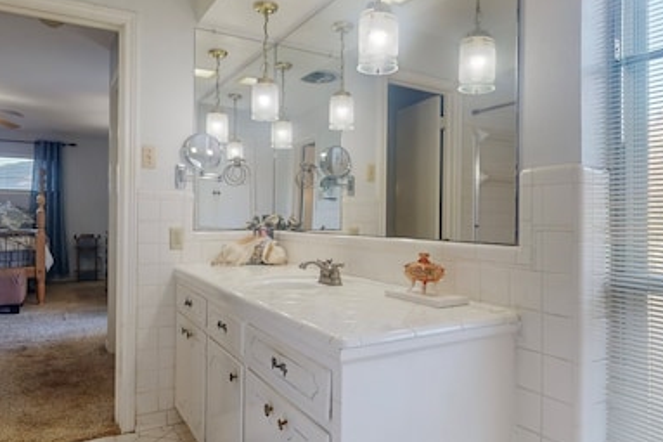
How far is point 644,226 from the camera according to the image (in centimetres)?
121

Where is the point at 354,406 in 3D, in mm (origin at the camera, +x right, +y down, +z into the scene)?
(42, 419, 1018)

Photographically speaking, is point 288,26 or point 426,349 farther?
point 288,26

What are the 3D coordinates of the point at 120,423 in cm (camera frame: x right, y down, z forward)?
(-111, 105, 216)

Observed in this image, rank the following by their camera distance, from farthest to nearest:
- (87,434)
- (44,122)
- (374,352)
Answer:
(44,122) > (87,434) > (374,352)

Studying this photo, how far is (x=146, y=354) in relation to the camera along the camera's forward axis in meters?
2.20

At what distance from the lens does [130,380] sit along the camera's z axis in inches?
84.9

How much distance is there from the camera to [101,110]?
5.35 meters

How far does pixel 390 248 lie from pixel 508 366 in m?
0.63

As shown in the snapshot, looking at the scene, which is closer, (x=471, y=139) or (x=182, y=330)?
(x=471, y=139)

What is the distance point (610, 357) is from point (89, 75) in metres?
4.47

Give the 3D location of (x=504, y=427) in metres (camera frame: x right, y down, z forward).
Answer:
(0.47, 0.57, 1.31)

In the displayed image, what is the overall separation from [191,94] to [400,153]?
1.24 m

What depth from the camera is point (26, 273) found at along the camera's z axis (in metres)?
4.86

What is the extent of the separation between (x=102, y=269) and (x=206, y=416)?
20.4 feet

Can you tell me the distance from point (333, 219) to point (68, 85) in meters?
3.75

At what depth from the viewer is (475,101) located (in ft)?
4.98

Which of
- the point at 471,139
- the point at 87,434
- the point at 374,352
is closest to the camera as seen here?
the point at 374,352

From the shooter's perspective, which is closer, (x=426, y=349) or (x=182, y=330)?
(x=426, y=349)

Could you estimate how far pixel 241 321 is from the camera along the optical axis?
146 centimetres

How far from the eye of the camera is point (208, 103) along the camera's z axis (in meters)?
2.44

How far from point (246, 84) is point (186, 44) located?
0.40 meters

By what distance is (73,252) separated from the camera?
690 cm
